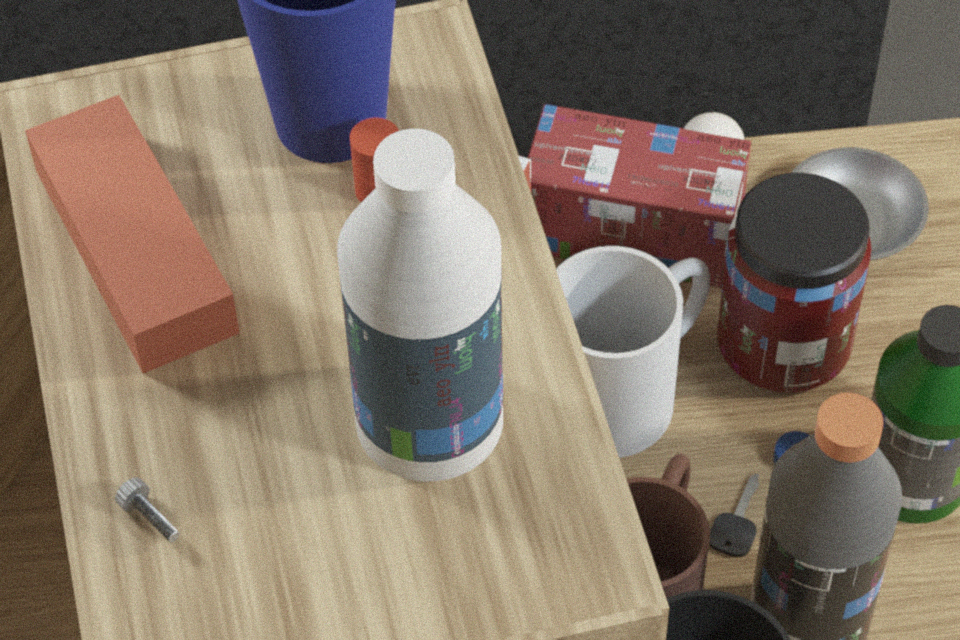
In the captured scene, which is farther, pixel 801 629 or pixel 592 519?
pixel 801 629

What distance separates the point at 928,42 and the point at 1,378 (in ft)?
4.581

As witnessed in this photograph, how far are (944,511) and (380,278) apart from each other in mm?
497

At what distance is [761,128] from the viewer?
1.924 meters

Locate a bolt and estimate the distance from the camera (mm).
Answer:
(138, 500), 959 mm

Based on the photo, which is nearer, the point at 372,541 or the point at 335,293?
the point at 372,541

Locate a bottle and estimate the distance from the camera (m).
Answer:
[829,526], 1.083 m

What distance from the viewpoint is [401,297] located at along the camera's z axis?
2.866 ft

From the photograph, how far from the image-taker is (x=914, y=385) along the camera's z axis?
118.0cm

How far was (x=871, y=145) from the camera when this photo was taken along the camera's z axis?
55.94 inches

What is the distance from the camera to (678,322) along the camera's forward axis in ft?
4.010

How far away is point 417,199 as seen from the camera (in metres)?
0.847

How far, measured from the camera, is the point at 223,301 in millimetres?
998

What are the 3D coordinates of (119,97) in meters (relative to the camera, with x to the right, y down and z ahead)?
(-0.168, -0.104, 1.066)

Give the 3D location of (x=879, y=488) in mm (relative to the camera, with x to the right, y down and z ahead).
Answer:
(189, 80, 1081)

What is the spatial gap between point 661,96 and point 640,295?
2.057ft

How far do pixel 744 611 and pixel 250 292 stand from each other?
0.294 metres

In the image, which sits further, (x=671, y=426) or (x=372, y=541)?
(x=671, y=426)

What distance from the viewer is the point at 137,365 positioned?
1.012 m
